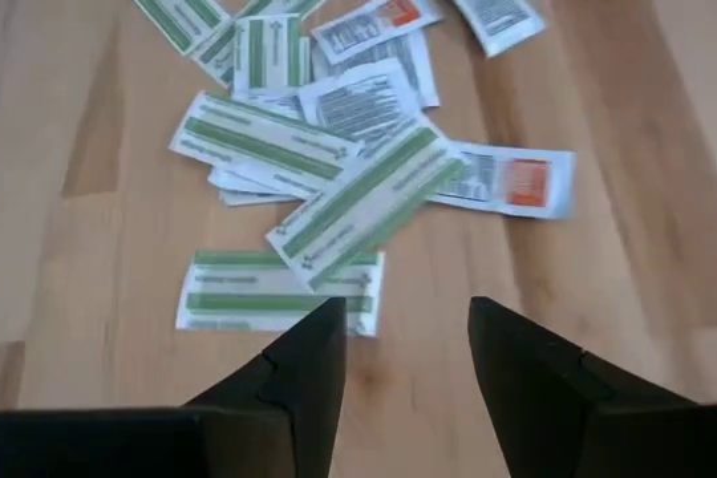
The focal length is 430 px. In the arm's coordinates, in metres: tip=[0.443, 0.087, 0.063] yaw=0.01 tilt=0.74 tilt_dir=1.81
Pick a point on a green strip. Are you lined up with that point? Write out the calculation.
Green strip: at (422, 137)
Going straight down, the gripper lands at: (432, 343)
Error right in the picture ≈ 0.000 m
Error up in the picture ≈ 0.089 m
Picture right, in the arm's axes = (cos(yaw), sin(yaw)) = (cos(0.01), sin(0.01)) = (1.000, 0.010)
Picture up, in the arm's axes = (-sin(yaw), cos(yaw)) = (-0.010, 1.000)
Move = error right × picture right + error up × picture up = 0.000 × (1.000, 0.010) + 0.089 × (-0.010, 1.000) = (-0.001, 0.089) m
New position = tip + move = (0.443, 0.087) + (-0.001, 0.089) = (0.442, 0.176) m
Distance to move = √((-0.001)² + 0.089²) = 0.089 m
Lined up (within 0.02 m)? 0.089 ≥ 0.02, so no
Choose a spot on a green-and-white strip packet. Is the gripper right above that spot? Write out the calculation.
Green-and-white strip packet: at (352, 217)
Going straight down, the gripper lands at: (432, 343)
Error right in the picture ≈ -0.031 m
Error up in the picture ≈ 0.053 m
Picture right, in the arm's axes = (cos(yaw), sin(yaw)) = (cos(0.01), sin(0.01)) = (1.000, 0.010)
Picture up, in the arm's axes = (-sin(yaw), cos(yaw)) = (-0.010, 1.000)
Move = error right × picture right + error up × picture up = -0.031 × (1.000, 0.010) + 0.053 × (-0.010, 1.000) = (-0.032, 0.053) m
New position = tip + move = (0.443, 0.087) + (-0.032, 0.053) = (0.411, 0.140) m
Distance to move = √((-0.032)² + 0.053²) = 0.062 m
Lined up (within 0.02 m)? 0.062 ≥ 0.02, so no
